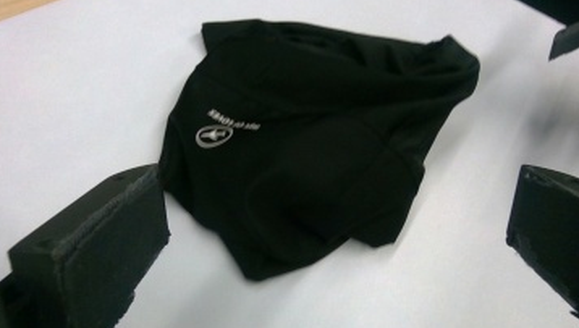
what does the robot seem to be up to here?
it looks like it's getting ready to pick up the item in front of it.
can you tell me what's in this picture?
a crumpled black piece of fabric with a small pale logo lies on a white surface, with dark gripper fingers on either side.
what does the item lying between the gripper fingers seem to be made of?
soft, stretchy-looking fabric
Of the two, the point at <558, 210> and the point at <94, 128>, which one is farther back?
The point at <94, 128>.
